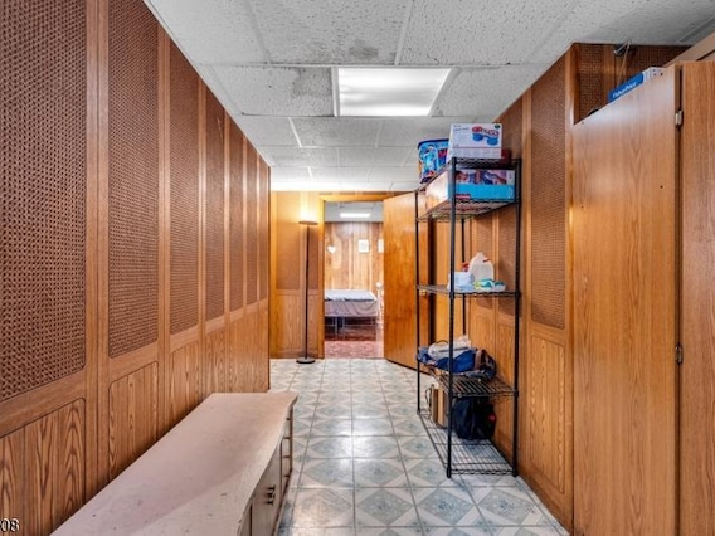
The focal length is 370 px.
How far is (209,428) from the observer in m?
1.87

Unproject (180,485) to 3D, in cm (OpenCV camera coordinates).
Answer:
(-65, 80, 136)

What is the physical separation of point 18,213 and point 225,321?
1.86m

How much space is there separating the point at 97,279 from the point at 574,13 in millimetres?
2424

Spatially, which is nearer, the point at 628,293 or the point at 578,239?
the point at 628,293

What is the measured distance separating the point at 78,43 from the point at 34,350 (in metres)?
1.01

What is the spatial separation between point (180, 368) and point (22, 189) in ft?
4.15

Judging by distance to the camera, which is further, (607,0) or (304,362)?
(304,362)

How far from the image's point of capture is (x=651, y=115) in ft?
4.94

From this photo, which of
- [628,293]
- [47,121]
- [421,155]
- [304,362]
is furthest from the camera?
[304,362]

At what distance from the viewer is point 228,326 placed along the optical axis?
284 centimetres

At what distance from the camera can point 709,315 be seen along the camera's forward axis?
4.44ft

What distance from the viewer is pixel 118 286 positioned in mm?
1485

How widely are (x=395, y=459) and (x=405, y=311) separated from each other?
273cm

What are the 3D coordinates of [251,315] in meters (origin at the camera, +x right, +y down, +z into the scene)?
(-1.00, 0.44, 3.50)

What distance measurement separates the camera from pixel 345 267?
429 inches

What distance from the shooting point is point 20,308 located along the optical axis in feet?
3.38

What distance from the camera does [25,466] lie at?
1.04m

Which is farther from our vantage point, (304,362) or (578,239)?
(304,362)

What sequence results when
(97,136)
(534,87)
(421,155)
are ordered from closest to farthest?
(97,136)
(534,87)
(421,155)

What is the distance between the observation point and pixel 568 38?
2.03 meters

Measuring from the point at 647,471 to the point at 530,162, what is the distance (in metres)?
1.86

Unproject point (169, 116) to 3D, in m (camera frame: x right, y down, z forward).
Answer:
(-0.96, -0.78, 1.90)
